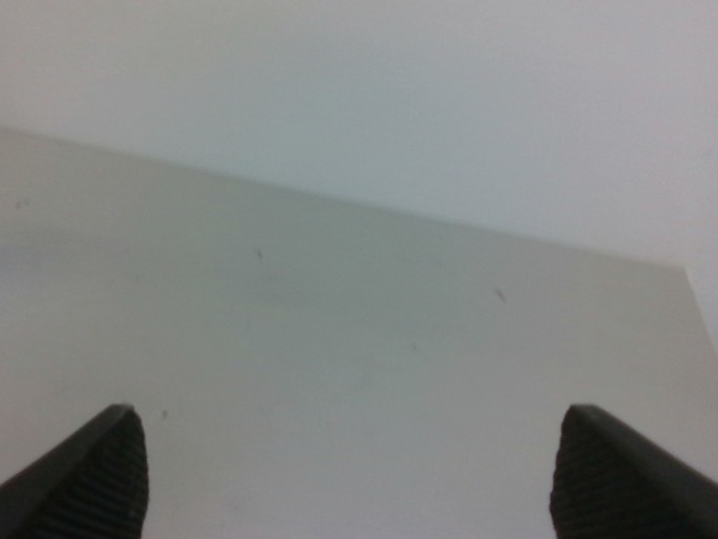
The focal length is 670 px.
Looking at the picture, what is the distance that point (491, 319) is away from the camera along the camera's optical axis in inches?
21.33

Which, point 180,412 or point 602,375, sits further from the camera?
point 602,375

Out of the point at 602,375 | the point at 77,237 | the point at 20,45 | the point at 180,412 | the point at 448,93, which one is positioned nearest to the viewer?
the point at 180,412

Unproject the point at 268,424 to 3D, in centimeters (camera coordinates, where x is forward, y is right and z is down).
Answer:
(40.8, -5.5, 9.4)

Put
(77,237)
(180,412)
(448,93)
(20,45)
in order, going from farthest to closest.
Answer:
(20,45)
(448,93)
(77,237)
(180,412)

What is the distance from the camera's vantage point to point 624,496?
9.8 centimetres

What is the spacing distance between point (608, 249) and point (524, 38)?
0.215 m

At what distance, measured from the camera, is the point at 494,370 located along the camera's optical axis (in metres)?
0.486

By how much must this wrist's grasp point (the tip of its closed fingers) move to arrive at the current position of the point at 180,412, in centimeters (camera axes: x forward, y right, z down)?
(28.6, -10.7, 5.4)

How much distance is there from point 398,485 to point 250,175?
0.409 meters

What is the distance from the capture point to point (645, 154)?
0.610m

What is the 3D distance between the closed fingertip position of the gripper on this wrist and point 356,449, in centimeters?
29.1

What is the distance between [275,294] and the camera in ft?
1.734

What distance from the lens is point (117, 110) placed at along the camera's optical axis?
0.695m

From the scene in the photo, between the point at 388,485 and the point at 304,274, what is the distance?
221mm

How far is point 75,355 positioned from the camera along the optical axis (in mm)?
435

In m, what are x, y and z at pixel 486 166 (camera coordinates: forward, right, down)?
(0.644, 0.119, -0.096)

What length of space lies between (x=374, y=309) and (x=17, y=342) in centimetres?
25.8

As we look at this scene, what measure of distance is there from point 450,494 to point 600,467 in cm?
29.6

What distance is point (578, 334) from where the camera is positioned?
54.0 centimetres

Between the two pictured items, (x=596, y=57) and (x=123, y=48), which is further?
(x=123, y=48)

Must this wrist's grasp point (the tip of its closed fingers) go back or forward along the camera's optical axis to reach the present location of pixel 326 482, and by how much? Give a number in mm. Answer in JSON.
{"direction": "forward", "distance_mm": 257}

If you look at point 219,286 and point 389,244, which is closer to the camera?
point 219,286

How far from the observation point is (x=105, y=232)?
22.56 inches

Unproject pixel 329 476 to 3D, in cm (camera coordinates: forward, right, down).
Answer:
(38.0, -1.7, 11.7)

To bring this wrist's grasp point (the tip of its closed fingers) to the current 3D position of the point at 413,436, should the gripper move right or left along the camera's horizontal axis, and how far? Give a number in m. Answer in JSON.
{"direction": "right", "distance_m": 0.035}

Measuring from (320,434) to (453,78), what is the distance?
352 millimetres
